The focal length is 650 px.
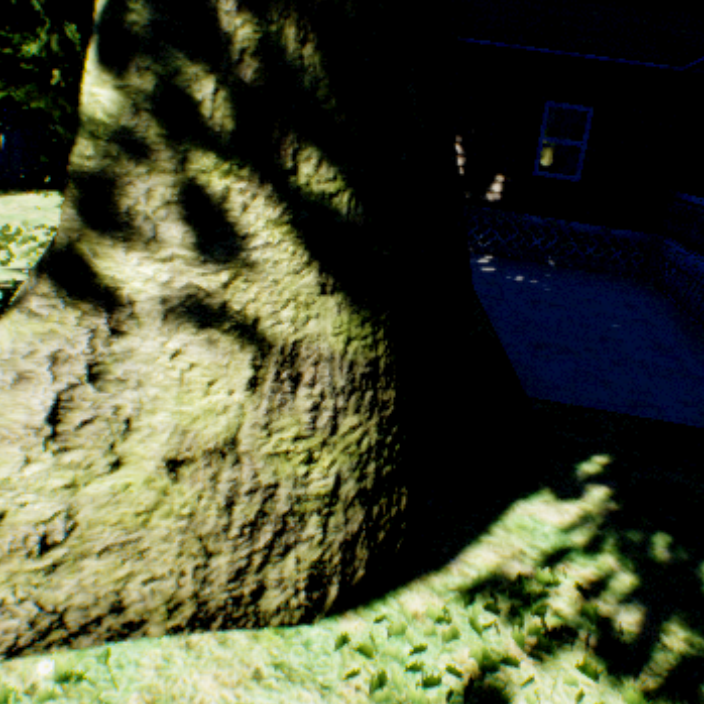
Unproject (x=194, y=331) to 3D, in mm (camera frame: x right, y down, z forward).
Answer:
(-693, -108, 3068)

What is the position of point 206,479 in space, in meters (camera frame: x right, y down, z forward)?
(-0.64, 0.56, 3.14)

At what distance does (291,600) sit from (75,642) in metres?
0.94

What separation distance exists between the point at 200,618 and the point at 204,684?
1.03ft

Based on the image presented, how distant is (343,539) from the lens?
3.36 metres

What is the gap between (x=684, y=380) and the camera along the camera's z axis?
7.54 meters

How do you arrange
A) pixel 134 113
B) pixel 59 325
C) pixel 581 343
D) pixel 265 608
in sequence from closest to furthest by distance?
pixel 134 113, pixel 59 325, pixel 265 608, pixel 581 343

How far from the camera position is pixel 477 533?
4253mm

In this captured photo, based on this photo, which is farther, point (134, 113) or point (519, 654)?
point (519, 654)

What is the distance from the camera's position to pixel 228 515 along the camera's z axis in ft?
10.5

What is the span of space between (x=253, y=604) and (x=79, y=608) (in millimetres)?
743

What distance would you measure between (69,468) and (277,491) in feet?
2.95

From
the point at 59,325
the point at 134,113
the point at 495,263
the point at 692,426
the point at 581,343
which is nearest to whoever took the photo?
the point at 134,113

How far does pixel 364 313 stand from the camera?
10.6ft

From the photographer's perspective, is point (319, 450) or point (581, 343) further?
point (581, 343)

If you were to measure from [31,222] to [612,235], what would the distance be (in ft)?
37.7

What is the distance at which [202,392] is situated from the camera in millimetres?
3089

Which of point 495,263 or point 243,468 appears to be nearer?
point 243,468

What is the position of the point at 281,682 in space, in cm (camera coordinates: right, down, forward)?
(-29, 146, 310)

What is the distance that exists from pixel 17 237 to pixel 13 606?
30.0ft

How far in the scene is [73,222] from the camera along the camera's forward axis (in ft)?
10.1

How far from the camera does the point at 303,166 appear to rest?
9.67 ft

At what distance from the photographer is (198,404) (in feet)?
10.2
